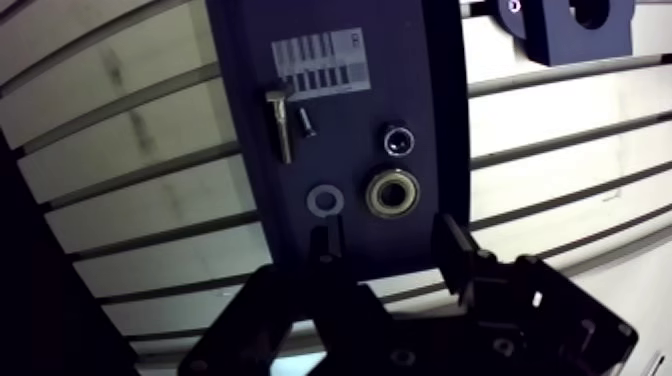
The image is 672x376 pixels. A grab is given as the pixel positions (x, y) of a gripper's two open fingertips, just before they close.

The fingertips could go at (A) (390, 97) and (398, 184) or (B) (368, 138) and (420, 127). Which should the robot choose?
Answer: B

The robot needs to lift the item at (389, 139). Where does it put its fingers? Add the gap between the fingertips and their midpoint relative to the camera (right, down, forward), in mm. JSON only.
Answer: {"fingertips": [[361, 138], [428, 136]], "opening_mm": 40, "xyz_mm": [44, -32, 222]}

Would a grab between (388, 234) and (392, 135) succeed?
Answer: No

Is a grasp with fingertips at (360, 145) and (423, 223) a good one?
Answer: Yes

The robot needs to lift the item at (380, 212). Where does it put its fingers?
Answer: [[348, 203], [431, 173]]

